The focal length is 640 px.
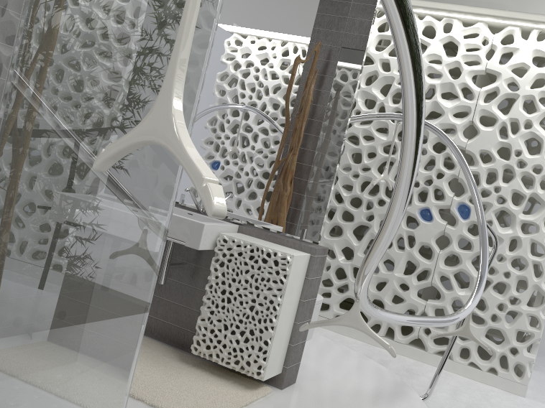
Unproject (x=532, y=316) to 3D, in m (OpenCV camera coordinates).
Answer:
(2.30, 1.00, 5.53)

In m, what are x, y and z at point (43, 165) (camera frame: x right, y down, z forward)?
(-0.60, -0.10, 1.72)

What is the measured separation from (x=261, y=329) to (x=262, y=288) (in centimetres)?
40

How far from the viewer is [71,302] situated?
1946 mm

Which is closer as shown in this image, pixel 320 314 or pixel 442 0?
pixel 442 0

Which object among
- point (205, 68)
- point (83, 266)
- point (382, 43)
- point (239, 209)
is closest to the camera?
point (83, 266)

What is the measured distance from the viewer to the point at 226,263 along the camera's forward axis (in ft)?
11.8

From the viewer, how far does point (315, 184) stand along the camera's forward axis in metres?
3.82

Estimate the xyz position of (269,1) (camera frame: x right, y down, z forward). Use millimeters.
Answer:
(-15, -1281, 4011)

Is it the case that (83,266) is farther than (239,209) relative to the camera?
No

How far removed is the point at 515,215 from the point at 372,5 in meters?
2.61

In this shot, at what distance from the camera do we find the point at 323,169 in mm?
3798

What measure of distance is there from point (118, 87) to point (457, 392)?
4.10 m

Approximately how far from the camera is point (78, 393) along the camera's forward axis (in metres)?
2.08

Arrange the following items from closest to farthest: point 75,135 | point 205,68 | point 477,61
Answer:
1. point 75,135
2. point 205,68
3. point 477,61

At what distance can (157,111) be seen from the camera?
972mm

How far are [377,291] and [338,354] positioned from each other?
4.38 feet

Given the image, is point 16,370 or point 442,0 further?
point 442,0

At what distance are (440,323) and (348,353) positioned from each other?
1470 millimetres

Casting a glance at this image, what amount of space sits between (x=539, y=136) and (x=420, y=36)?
1437mm

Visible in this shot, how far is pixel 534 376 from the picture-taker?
6.18 metres

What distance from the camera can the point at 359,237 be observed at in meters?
6.73

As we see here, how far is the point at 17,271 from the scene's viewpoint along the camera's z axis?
5.68ft
